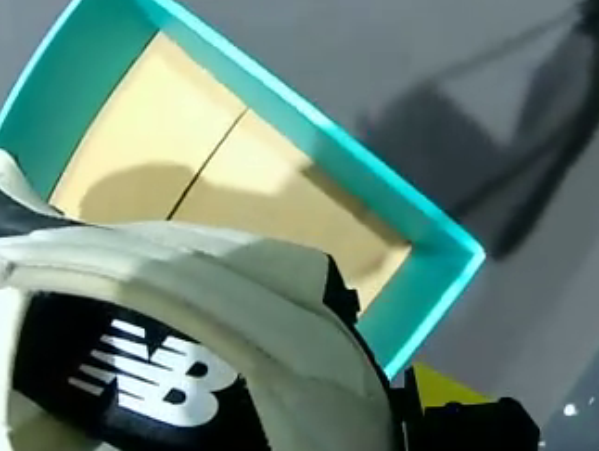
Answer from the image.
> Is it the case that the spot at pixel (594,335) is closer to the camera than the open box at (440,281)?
Nope.
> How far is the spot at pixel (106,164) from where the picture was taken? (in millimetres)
387
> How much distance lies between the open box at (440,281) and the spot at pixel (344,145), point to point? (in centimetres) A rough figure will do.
12
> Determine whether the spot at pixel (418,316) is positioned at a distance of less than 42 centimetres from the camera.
Yep.
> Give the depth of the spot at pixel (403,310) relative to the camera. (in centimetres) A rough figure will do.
29
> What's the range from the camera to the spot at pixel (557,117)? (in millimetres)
356
